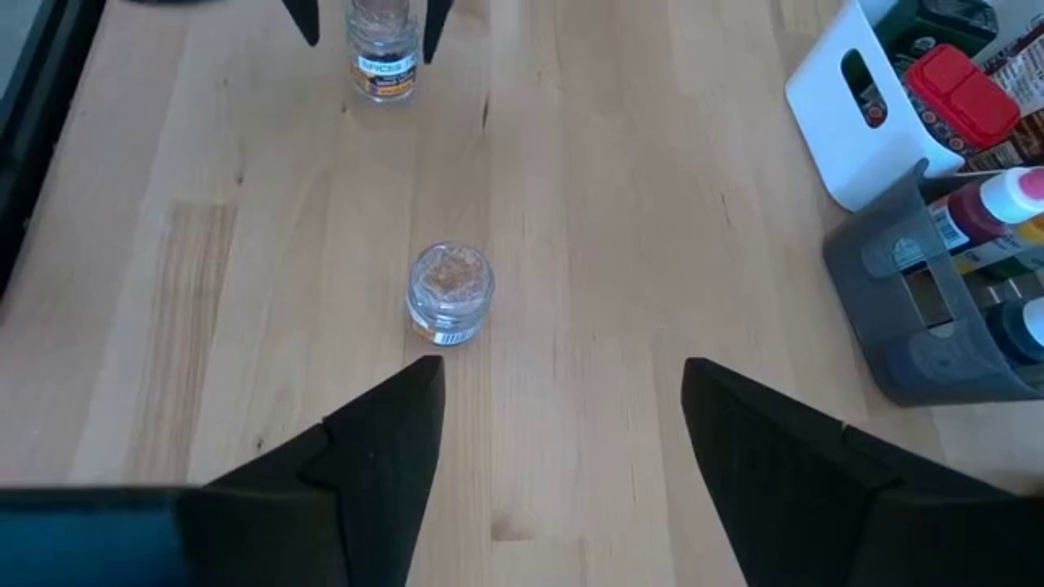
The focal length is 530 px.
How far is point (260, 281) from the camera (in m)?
0.279
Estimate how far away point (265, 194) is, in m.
0.296
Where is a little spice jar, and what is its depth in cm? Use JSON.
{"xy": [451, 271], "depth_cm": 24.2}
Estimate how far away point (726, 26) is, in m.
0.423
